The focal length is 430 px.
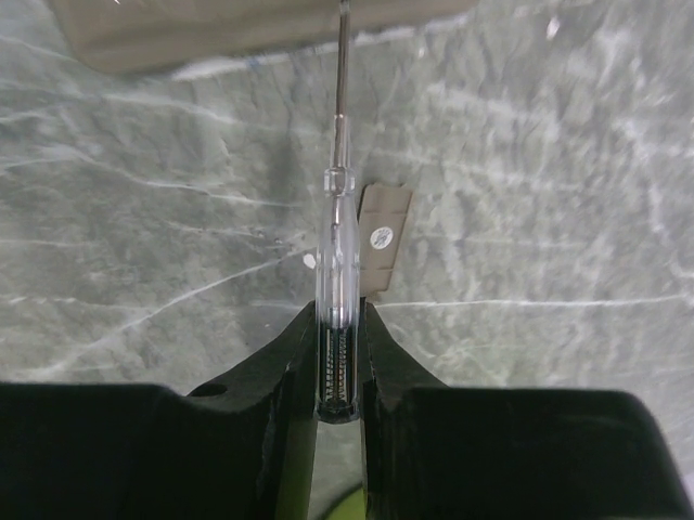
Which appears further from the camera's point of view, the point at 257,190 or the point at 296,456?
the point at 257,190

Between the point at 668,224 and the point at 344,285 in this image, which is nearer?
the point at 344,285

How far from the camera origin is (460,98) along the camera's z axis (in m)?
0.178

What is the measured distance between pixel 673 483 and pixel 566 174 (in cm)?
21.7

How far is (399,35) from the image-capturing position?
0.514 ft

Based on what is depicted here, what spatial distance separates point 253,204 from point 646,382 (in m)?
0.395

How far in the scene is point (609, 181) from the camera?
235 millimetres

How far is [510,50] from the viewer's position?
6.89 inches

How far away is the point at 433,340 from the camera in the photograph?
0.816ft

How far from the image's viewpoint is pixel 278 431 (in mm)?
63

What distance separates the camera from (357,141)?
17.2cm

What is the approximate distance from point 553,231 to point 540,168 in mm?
44

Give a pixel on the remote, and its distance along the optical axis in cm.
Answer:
(384, 238), 19.8 cm

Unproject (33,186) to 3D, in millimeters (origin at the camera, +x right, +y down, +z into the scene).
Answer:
(-107, -23, 140)

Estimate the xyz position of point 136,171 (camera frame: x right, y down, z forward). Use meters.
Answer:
(-0.077, -0.030, 0.149)

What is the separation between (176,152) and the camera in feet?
0.493

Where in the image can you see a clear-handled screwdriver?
(338,233)

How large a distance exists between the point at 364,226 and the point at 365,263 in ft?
0.064
